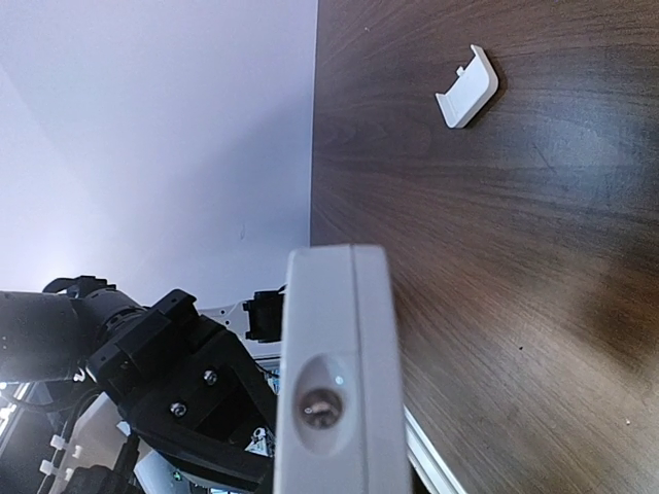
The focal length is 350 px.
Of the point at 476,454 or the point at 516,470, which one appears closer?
the point at 516,470

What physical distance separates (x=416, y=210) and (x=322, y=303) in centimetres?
25.4

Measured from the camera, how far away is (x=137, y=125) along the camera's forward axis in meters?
0.619

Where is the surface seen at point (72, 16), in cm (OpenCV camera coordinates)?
(-57.2, -49.8, 49.7)

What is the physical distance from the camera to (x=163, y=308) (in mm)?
146

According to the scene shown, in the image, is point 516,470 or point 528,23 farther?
point 516,470

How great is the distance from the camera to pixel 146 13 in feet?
1.803

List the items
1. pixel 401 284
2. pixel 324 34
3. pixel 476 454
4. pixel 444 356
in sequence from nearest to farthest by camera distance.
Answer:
pixel 476 454
pixel 444 356
pixel 401 284
pixel 324 34

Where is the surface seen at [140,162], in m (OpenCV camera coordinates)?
(-0.408, -0.174, 0.645)

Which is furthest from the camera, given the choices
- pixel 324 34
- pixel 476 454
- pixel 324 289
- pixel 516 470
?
pixel 324 34

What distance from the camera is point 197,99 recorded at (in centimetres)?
63.4

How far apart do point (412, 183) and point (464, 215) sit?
0.278ft

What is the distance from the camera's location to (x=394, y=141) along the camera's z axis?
34.1 centimetres

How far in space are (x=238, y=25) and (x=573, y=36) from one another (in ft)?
2.194

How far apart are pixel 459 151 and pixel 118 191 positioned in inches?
27.38

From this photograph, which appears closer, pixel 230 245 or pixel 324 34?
pixel 324 34

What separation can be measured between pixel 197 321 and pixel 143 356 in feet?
0.109

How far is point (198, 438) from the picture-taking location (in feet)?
0.375

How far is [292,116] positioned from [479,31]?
0.539 m

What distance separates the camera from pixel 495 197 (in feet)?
0.685

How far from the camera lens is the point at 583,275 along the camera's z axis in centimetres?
14.5

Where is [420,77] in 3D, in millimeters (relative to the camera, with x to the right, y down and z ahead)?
(77, -149, 281)

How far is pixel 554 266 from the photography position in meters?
0.164
